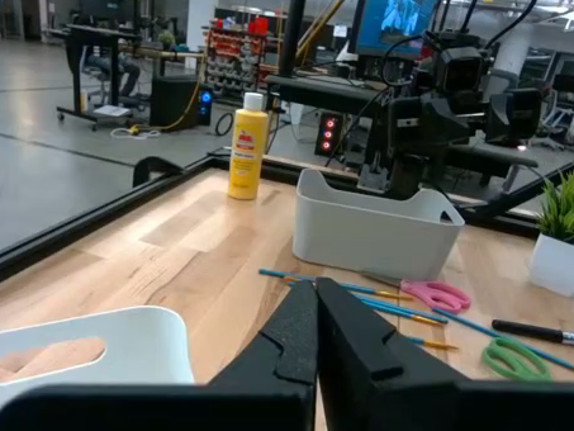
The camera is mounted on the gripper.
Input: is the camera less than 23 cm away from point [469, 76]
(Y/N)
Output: N
